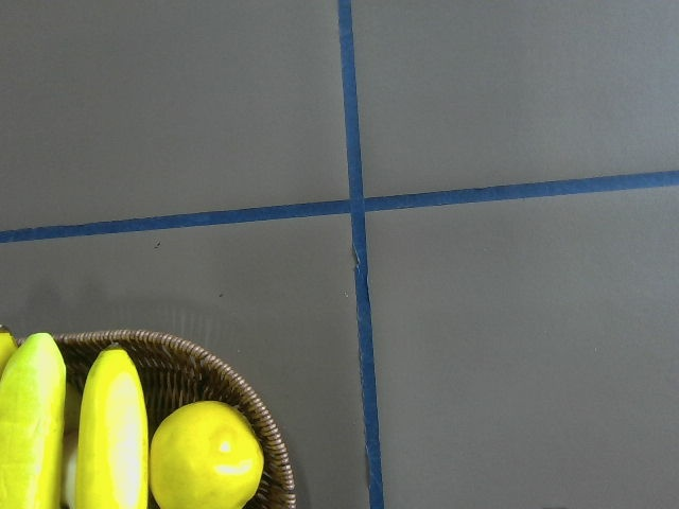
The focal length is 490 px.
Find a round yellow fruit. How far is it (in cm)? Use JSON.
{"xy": [206, 460], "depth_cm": 29.7}
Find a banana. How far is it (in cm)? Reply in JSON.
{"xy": [111, 471], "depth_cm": 28.7}
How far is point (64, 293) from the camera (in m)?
0.395
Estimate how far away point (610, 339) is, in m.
0.337
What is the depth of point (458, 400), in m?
0.351
